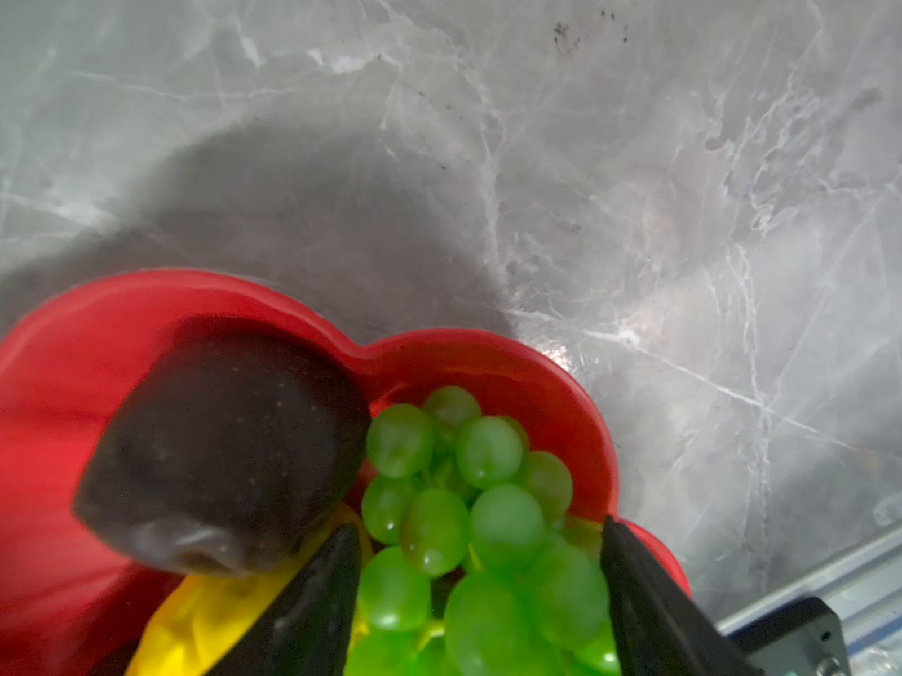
how wide would u say the dark avocado is
1: 2.0 inches
2: 4.3 inches
3: 9.3 inches
4: 20.1 inches
=> 1
What depth does the camera see the dark avocado at?
1: 2.0 inches
2: 3.2 inches
=> 2
